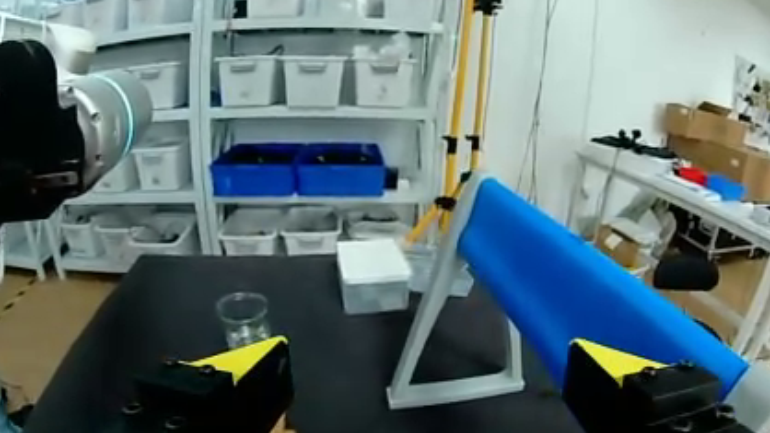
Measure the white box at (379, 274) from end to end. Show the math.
Physical span ~ 10.8 cm
Endpoints: (340, 279), (412, 271)
Span in pixels = sqrt((412 - 340)**2 + (279 - 271)**2) = 72 px
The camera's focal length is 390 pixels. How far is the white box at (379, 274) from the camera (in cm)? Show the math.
Depth = focal length * physical span / span in pixels = 390 * 10.8 / 72 = 58.5 cm
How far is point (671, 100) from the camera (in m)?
2.828
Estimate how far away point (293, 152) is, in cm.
210.7
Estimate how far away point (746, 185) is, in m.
2.186
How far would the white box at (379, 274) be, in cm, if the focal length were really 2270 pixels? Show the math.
Depth = focal length * physical span / span in pixels = 2270 * 10.8 / 72 = 340.5 cm
